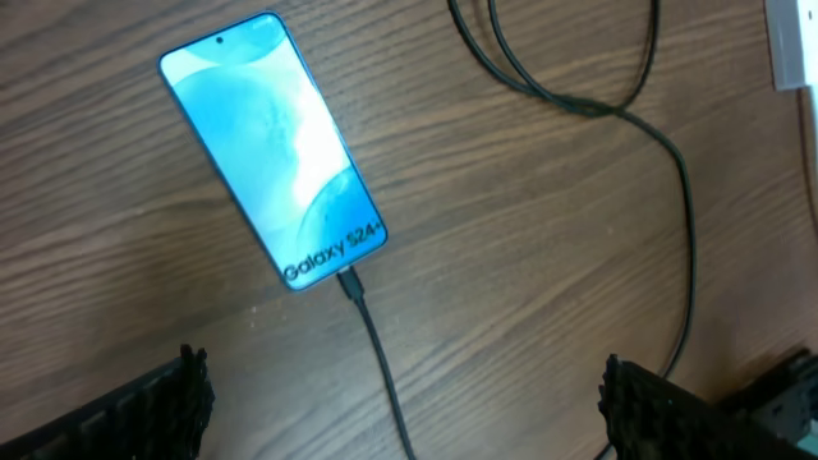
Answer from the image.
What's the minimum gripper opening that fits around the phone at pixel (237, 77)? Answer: 0.074 m
